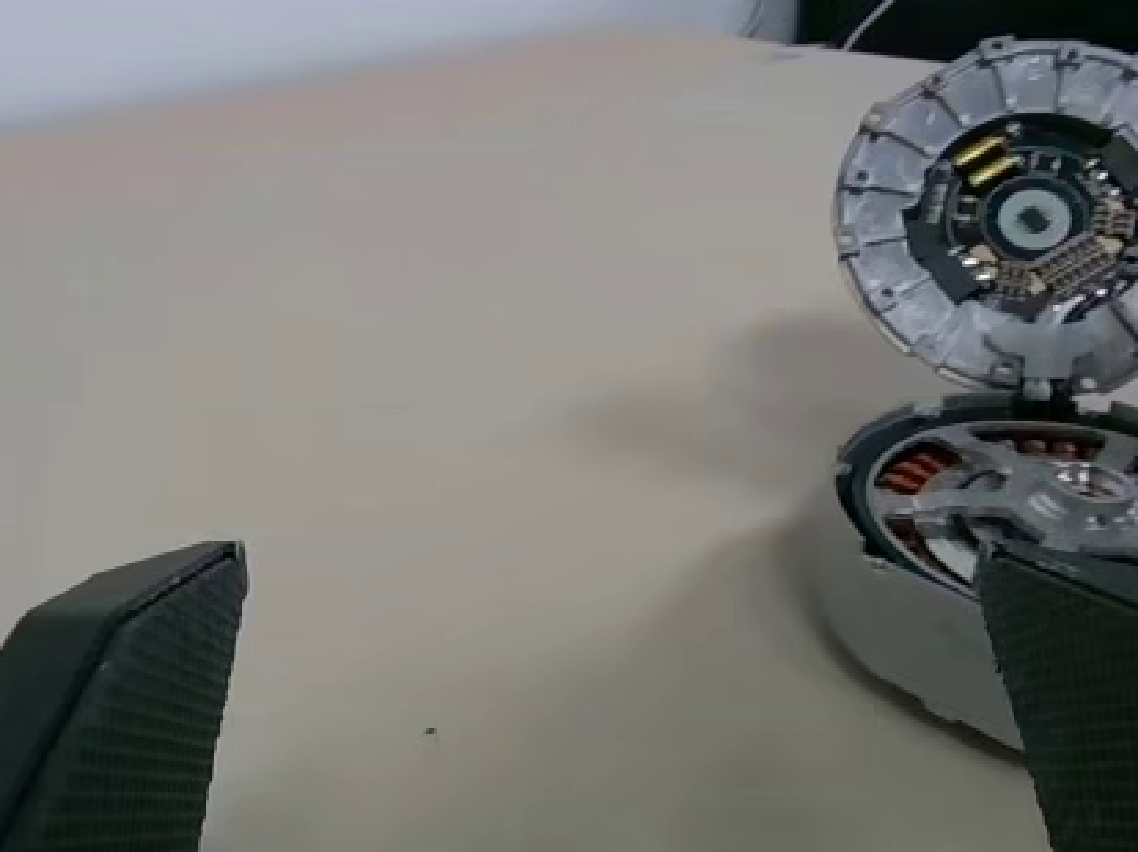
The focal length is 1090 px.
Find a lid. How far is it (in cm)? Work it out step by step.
Location: (1001, 256)
Edge pixels: (953, 64), (1135, 375)
Apparent span = sqrt((1135 - 953)**2 + (375 - 64)**2) = 360 px
Actual span ~ 8.0 cm
Depth = focal length * actual span / apparent span = 1090 * 8.0 / 360 = 24.2 cm
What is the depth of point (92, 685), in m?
0.07
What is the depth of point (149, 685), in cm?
7.7
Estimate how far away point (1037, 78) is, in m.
0.24
